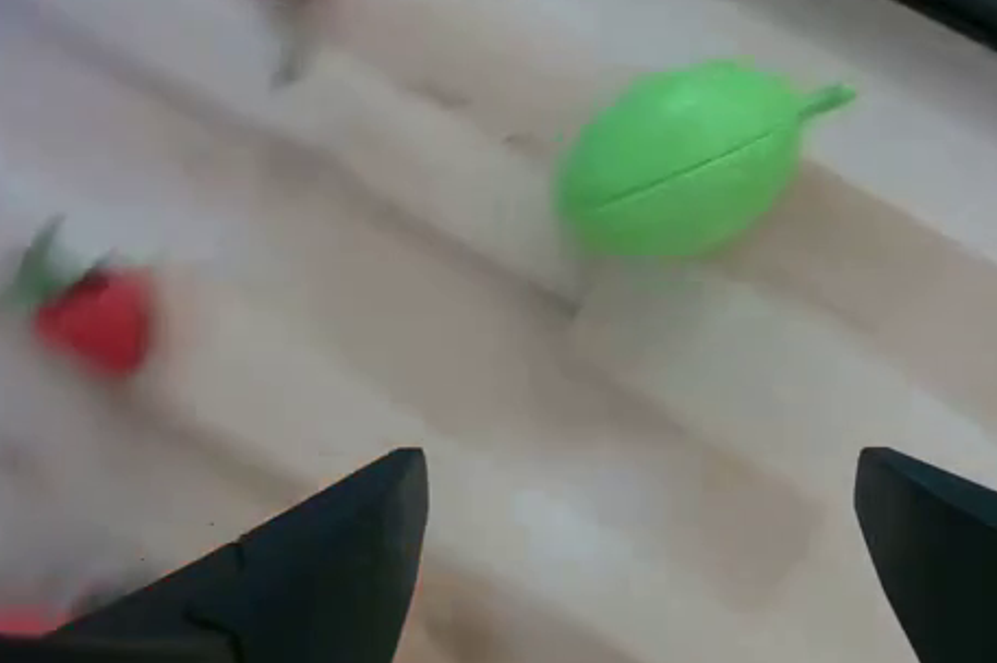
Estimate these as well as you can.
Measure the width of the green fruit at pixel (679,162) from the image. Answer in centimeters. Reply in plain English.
A grasp on the green fruit at pixel (679,162) requires a jaw opening of about 4.8 centimeters.
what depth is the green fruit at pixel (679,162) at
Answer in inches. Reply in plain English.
The estimated depth of the green fruit at pixel (679,162) from the camera is 7.1 inches.
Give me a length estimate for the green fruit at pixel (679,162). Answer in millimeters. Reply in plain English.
The longest visible dimension of the green fruit at pixel (679,162) is 68 millimeters.
